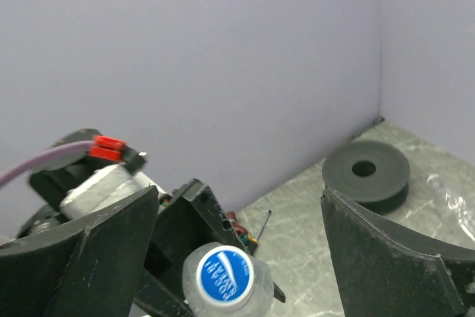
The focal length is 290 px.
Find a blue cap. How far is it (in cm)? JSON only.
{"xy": [225, 269], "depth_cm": 14.5}
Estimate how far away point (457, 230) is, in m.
0.588
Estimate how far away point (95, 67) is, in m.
0.514
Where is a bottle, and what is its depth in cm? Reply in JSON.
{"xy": [474, 221], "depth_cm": 58.3}
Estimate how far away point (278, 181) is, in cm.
85.0
